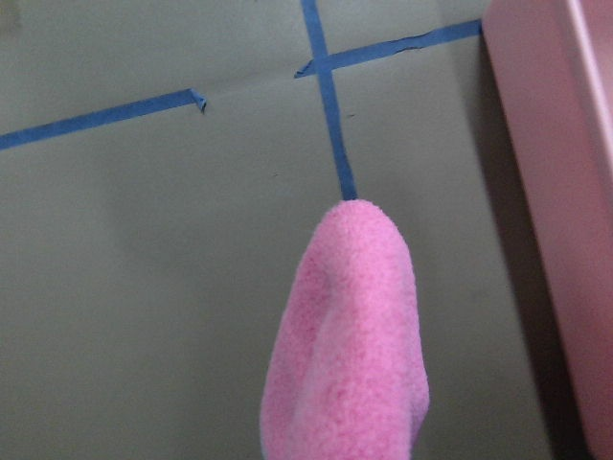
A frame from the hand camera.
Pixel (254, 285) lies at roughly two hundred ninety-five millimetres from the camera.
Measured from the camera, pixel (472, 340) is two hundred ninety millimetres away.
The depth of pixel (474, 356) is two hundred ninety millimetres.
The depth at pixel (229, 286) is two hundred ninety-five millimetres.
Along the camera's viewing axis, pixel (8, 326) is three hundred millimetres out.
Pixel (245, 241) is at a depth of two hundred ninety-five millimetres.
